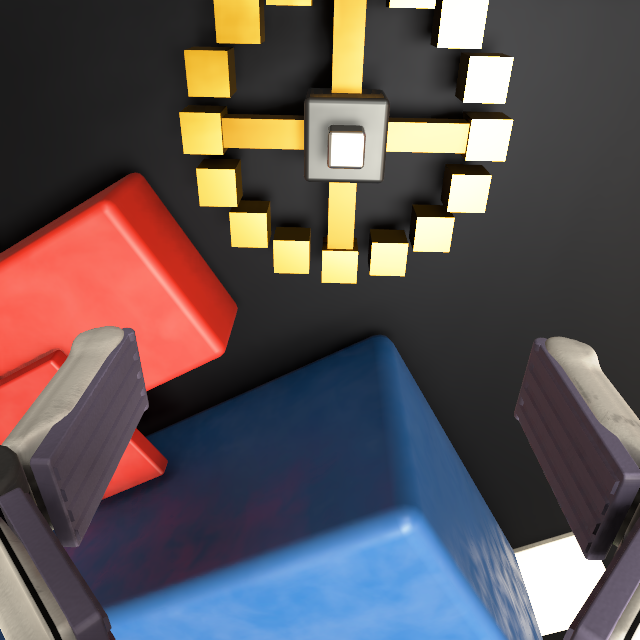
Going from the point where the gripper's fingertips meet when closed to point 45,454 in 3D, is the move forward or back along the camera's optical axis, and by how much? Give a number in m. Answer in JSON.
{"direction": "back", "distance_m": 0.043}

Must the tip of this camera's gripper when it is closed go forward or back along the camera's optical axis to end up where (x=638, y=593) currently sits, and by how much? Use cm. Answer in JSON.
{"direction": "back", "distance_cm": 6.2}

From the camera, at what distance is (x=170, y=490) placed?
46.9 cm

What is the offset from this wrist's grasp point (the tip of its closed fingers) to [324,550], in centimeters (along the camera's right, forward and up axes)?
(0.0, 20.5, -13.5)

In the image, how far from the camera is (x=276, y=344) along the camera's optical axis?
0.52 metres

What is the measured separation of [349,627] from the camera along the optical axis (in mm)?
380

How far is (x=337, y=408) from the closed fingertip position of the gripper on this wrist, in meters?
0.31

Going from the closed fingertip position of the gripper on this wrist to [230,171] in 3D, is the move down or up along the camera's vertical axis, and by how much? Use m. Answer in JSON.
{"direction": "up", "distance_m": 0.120}

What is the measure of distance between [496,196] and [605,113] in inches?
3.80

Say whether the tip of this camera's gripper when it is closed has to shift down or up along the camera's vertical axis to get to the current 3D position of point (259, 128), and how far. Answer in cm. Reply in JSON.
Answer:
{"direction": "up", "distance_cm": 14.7}

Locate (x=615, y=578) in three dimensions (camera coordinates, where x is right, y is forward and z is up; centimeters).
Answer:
(4.2, 7.5, -3.7)

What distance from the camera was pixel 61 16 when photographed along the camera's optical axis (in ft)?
1.24

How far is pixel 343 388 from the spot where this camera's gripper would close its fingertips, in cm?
32.5

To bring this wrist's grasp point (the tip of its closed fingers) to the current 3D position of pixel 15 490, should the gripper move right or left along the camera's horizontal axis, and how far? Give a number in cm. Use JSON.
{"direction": "left", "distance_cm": 5.3}

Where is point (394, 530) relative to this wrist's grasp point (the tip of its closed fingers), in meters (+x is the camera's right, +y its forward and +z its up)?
(0.043, 0.191, -0.117)

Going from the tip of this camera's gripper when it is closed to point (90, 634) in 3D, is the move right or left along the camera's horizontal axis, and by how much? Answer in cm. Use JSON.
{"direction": "left", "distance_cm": 3.3}

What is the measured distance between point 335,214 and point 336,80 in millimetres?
93

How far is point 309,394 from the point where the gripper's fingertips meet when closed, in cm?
34.5

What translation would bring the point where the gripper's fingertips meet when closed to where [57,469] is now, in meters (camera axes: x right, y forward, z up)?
(-0.049, -0.042, -0.013)

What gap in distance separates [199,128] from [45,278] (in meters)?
0.16
